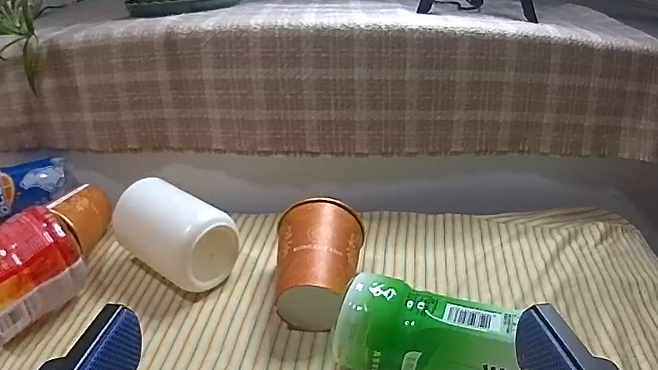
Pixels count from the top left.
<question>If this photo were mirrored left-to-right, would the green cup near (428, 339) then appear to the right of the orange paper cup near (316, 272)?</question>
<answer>no</answer>
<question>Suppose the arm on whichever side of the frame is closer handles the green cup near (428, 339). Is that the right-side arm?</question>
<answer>yes</answer>
